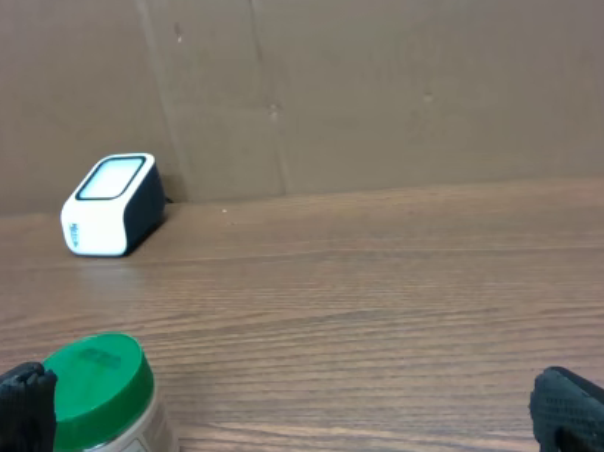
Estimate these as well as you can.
Do you need to move left to be aligned with the jar? Answer yes or no.
Answer: yes
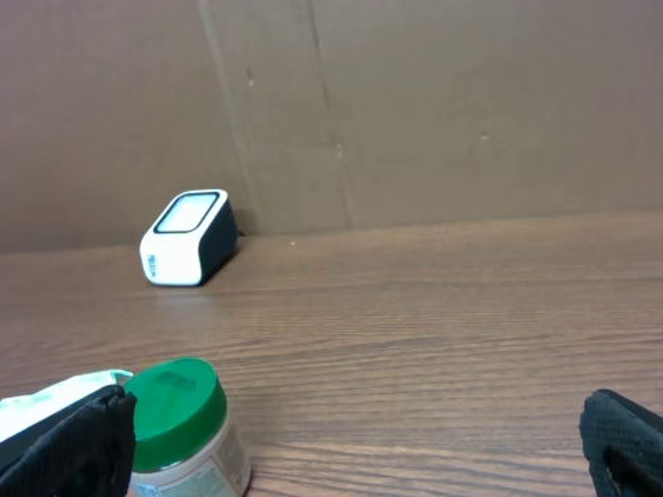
Do you need to move left to be aligned with the jar? Answer yes or no.
Answer: yes
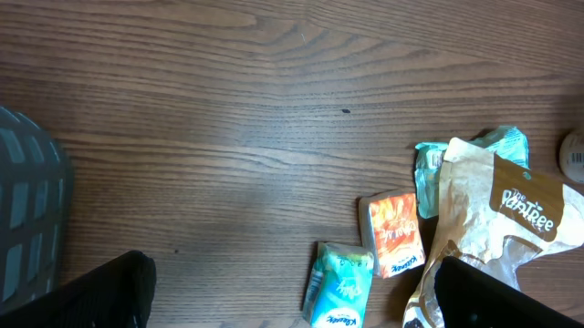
Do you need to move left to be aligned with the teal packet at pixel (341, 276)? Answer yes or no.
Answer: no
